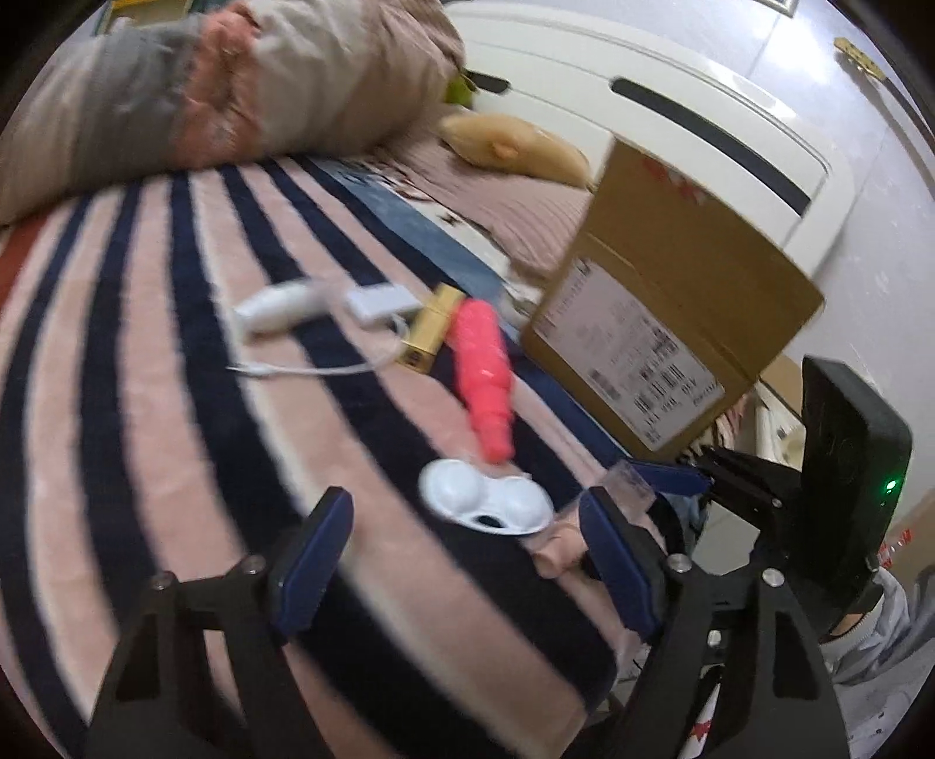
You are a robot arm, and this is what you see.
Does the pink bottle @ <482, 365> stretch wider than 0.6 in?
Yes
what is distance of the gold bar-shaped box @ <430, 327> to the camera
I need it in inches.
9.0
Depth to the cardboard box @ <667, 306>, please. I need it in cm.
18.7
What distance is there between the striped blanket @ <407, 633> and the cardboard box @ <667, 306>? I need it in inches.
8.5
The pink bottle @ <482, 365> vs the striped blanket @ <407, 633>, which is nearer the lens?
striped blanket
